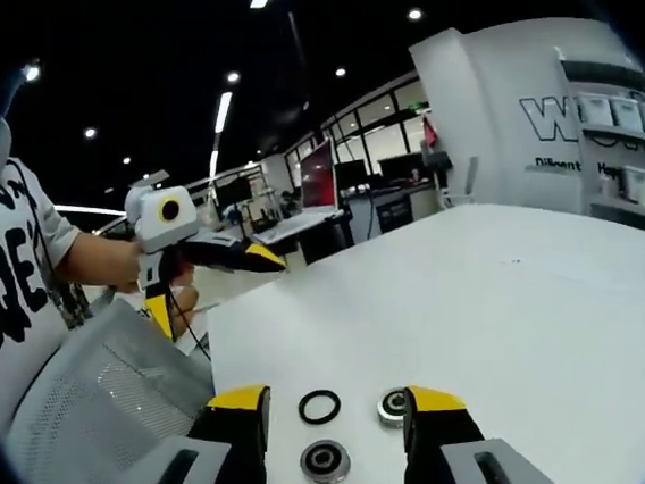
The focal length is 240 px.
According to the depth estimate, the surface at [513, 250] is 17.0 inches from the camera.
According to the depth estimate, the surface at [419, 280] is 17.3 inches from the camera.
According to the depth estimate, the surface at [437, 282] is 16.1 inches from the camera.
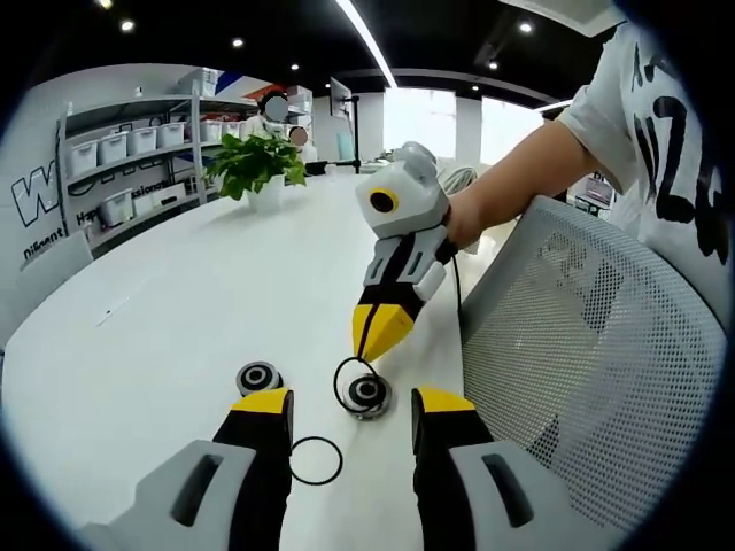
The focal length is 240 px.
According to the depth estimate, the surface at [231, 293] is 13.6 inches from the camera.
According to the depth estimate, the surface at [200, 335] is 10.2 inches from the camera.
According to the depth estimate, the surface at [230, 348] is 9.6 inches from the camera.
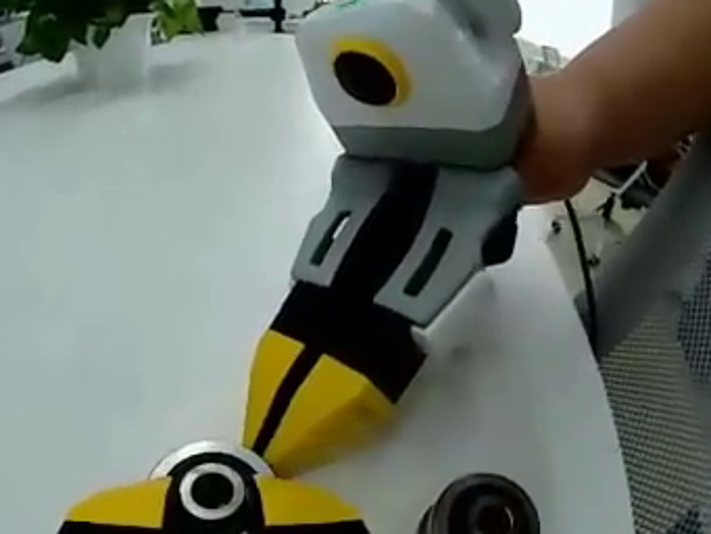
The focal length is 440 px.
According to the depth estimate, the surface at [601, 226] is 96.8 inches from the camera.
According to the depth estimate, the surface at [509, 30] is 5.1 inches from the camera.
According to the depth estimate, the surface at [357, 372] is 5.3 inches from the camera.
